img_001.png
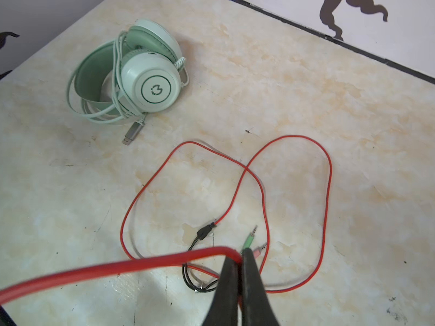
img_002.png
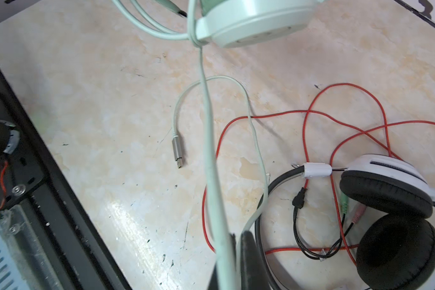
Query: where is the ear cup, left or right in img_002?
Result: Right
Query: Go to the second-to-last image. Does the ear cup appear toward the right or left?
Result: Left
